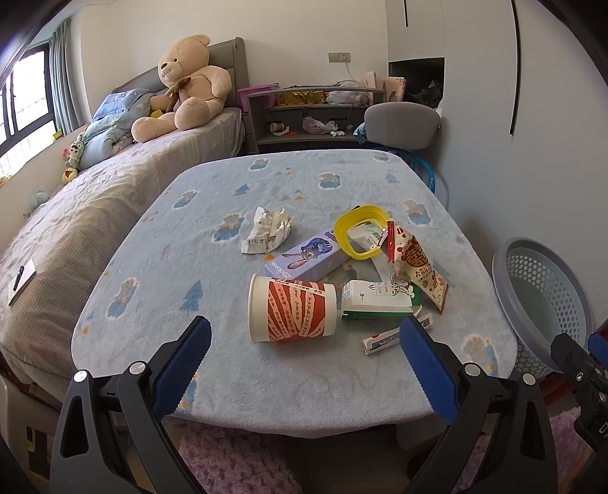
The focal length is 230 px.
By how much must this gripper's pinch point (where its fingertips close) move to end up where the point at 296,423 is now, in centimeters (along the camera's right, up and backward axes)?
(-0.8, -11.5, -4.6)

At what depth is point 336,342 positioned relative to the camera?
0.24 meters

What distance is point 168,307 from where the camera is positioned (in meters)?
0.28

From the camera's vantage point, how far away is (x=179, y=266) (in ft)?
1.10

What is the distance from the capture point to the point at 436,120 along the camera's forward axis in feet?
2.55

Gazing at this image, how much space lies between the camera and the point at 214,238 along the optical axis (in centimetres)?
38.0

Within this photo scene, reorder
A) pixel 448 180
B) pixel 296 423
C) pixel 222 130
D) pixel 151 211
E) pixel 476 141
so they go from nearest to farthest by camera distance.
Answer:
pixel 296 423 < pixel 151 211 < pixel 476 141 < pixel 448 180 < pixel 222 130

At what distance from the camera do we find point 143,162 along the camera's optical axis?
645mm

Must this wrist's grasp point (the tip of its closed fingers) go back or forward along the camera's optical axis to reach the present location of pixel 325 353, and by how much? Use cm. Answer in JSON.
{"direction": "forward", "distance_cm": 9.8}

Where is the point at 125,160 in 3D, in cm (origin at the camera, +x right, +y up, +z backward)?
(-81.8, 44.9, -75.8)

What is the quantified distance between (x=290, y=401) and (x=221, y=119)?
1489 mm

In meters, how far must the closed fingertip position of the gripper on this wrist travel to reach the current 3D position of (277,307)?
0.08

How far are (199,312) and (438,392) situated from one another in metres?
0.28

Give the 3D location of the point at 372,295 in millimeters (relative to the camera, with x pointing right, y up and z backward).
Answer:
(73, -38, -245)

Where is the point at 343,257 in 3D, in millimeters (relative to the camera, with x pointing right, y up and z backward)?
(51, 3, -310)

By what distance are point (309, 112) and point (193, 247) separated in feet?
4.78

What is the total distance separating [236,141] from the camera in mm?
1368

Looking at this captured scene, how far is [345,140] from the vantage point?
121.9cm

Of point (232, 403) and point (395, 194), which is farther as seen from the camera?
point (395, 194)

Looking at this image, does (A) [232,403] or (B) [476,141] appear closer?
(A) [232,403]

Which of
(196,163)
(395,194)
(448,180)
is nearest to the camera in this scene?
(395,194)

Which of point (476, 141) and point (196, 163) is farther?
point (196, 163)

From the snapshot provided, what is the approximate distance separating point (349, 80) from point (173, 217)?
1673 millimetres

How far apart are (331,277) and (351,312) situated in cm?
7.9

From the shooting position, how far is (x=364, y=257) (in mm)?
276

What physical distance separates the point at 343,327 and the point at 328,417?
0.10 metres

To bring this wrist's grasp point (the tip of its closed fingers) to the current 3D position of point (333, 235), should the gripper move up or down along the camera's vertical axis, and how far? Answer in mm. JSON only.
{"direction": "up", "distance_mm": 68}
